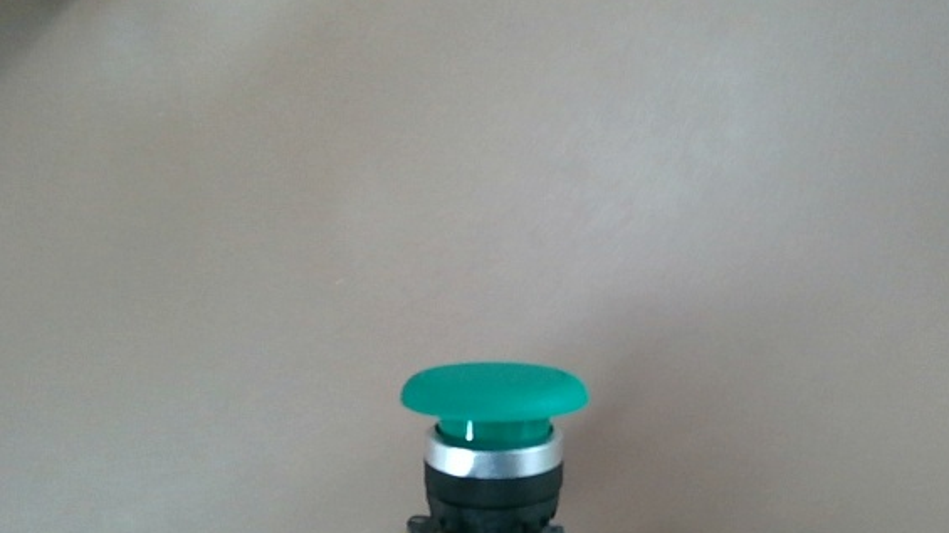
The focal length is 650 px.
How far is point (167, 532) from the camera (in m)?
0.450
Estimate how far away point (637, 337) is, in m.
0.397
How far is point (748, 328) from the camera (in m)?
0.389
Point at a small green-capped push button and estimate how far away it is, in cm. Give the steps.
Pixel: (491, 404)
Opposite edges: (405, 406), (583, 406)
Span in the image = 583 - 405 = 178 px
True span ≈ 3.7 cm
Distance = focal length × true span / span in the image = 650 × 3.7 / 178 = 13.5 cm
